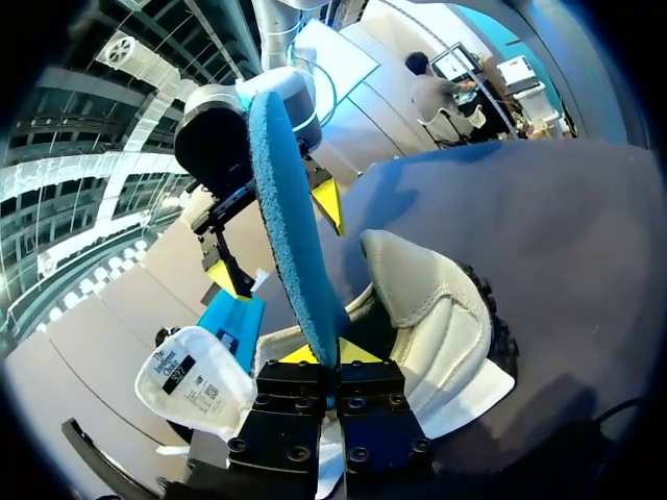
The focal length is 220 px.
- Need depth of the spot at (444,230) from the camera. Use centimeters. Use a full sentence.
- From where the picture was taken, the spot at (444,230) is about 24.8 centimeters away.
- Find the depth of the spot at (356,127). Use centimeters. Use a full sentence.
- Seen from the camera, the spot at (356,127) lies at a depth of 183.1 centimeters.
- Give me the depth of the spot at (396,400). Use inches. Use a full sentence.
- The estimated depth of the spot at (396,400) from the camera is 2.5 inches.
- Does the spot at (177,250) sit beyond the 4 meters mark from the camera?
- no
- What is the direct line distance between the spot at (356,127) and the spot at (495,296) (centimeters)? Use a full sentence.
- A straight line from the spot at (356,127) to the spot at (495,296) would be 210.2 centimeters long.
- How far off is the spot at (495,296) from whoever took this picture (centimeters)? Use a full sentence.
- Relative to the camera, the spot at (495,296) sits at a depth of 14.0 centimeters.
